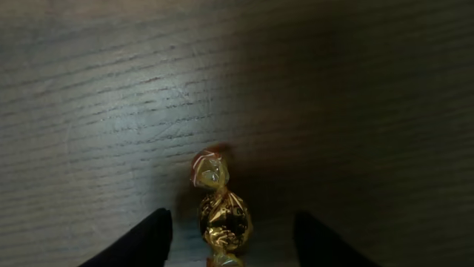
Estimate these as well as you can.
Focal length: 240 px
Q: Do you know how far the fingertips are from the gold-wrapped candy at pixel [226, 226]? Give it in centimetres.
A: Around 1.0 cm.
